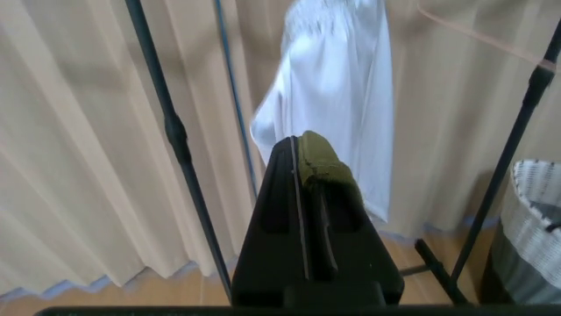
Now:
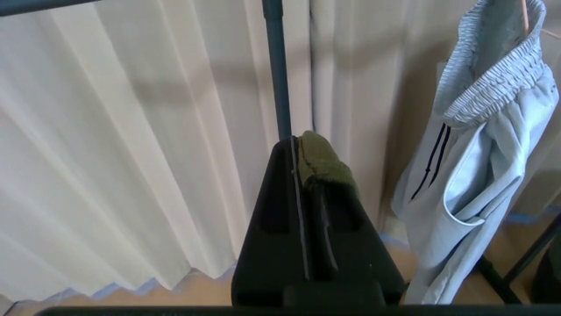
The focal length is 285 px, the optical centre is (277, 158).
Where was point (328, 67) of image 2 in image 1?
[237, 52]
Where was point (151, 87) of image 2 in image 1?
[79, 70]
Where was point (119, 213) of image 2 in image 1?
[61, 199]
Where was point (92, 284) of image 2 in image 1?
[43, 282]
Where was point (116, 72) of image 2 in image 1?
[44, 53]
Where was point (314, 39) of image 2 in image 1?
[224, 24]
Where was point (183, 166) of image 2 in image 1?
[119, 151]
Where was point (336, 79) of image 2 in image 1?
[249, 65]
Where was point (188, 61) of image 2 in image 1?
[111, 45]
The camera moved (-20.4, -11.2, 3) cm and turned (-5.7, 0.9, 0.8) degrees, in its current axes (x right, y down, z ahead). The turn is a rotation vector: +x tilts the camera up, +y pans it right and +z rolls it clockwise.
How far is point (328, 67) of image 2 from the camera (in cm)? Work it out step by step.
Match in image 1: (237, 52)
Lens distortion: small
With the camera's turn undone = (237, 52) rotated by (5.7, -0.9, -0.8) degrees = (229, 19)
Shift in x = 229 − 328 = -99 px
Pixels from centre = 229 − 277 = -48 px
Depth = (focal length × move right − pixels from centre × move ahead) ÷ shift = (285 × (-20.4) − (-48) × 3) ÷ (-99) = (-5814 − (-144)) ÷ (-99) = -5670 ÷ (-99) = 57.3 cm
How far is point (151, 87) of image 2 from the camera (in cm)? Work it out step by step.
Match in image 1: (79, 70)
Lens distortion: small
With the camera's turn undone = (79, 70) rotated by (5.7, -0.9, -0.8) degrees = (63, 40)
Shift in x = 63 − 151 = -88 px
Pixels from centre = 63 − 277 = -214 px
Depth = (focal length × move right − pixels from centre × move ahead) ÷ shift = (285 × (-20.4) − (-214) × 3) ÷ (-88) = (-5814 − (-642)) ÷ (-88) = -5172 ÷ (-88) = 58.8 cm
